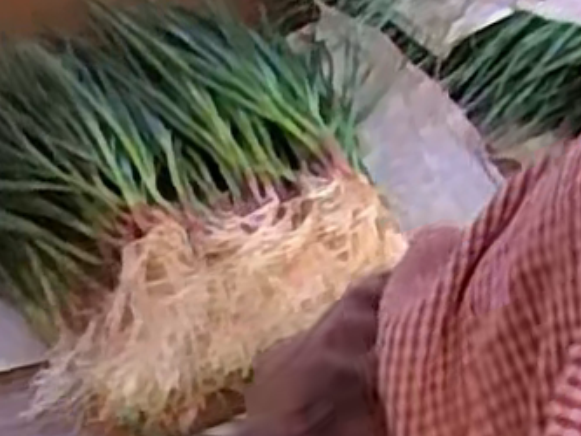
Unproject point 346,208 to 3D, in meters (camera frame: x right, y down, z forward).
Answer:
(0.054, -0.009, 1.121)

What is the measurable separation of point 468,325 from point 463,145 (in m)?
1.211

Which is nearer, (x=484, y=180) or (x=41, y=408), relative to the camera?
(x=41, y=408)

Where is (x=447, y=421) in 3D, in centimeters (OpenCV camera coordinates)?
(4.7, 6.1, 34.5)

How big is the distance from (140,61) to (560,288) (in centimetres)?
106.9

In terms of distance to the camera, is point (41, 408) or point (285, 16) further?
point (285, 16)

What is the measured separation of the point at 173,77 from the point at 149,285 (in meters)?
0.367

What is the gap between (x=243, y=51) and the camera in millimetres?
1398

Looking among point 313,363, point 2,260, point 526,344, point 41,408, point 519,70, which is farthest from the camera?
point 519,70

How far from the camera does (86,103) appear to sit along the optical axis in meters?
1.212

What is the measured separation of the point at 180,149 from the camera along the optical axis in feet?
3.818

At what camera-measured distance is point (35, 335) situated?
106.6 cm

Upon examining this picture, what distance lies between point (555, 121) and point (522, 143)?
8.2 cm

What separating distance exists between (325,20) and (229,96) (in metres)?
0.508

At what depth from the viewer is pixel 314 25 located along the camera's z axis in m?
1.758

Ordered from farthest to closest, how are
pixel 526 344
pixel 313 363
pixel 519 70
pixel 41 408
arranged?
pixel 519 70, pixel 41 408, pixel 313 363, pixel 526 344

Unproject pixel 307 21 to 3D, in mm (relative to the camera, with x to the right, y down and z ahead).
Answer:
(26, -303, 1767)

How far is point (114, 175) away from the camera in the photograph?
3.677ft

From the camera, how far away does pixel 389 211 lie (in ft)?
3.786

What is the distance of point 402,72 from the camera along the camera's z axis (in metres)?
1.659

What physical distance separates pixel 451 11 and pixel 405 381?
1421mm

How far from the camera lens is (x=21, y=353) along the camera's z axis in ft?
3.462
